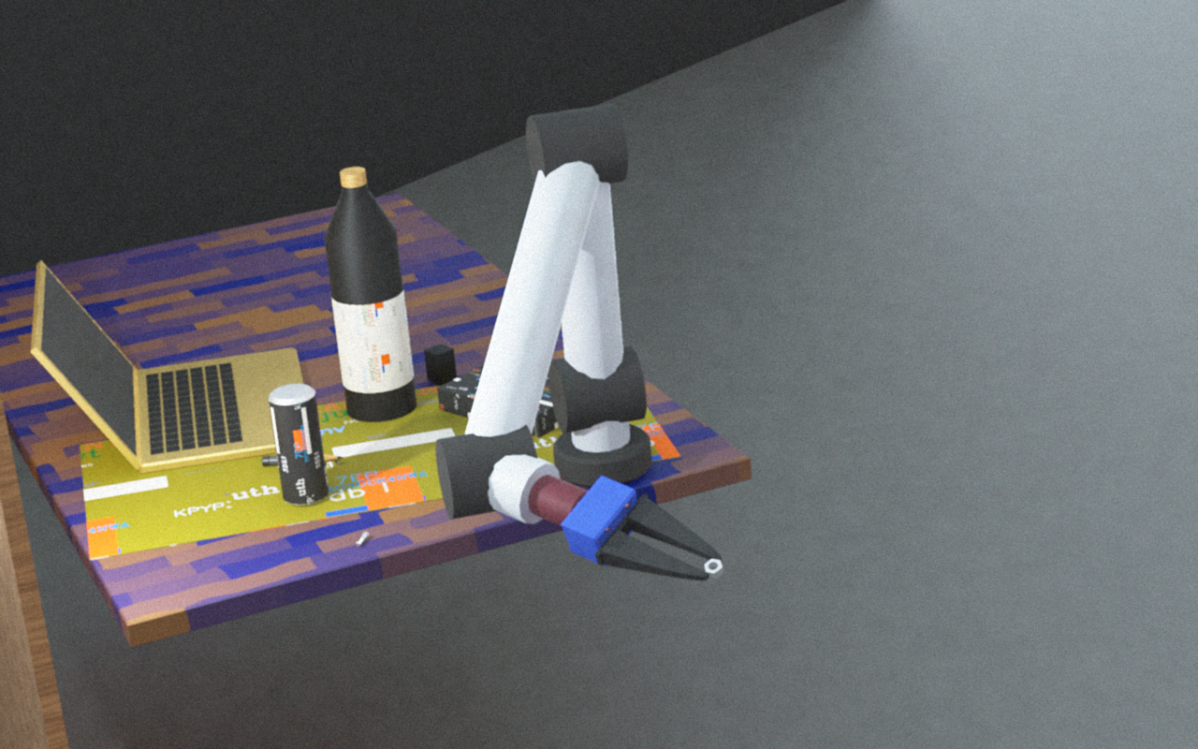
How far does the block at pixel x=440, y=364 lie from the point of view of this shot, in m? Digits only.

2.98

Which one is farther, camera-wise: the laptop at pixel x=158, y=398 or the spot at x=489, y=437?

laptop at pixel x=158, y=398

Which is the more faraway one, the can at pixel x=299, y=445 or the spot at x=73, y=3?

spot at x=73, y=3

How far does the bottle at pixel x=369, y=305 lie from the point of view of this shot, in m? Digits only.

2.84

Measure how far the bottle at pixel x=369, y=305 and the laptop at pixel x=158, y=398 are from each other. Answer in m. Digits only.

0.34

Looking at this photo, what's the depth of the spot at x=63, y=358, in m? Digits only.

2.80

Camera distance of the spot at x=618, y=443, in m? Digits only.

2.69

